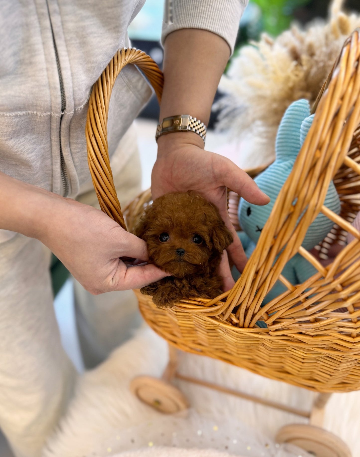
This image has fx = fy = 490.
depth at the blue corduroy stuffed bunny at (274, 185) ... 25.9 inches.
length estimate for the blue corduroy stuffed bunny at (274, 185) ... 11.7 inches.
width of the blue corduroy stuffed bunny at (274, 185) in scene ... 5.2 inches.
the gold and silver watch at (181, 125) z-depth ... 23.2 inches.
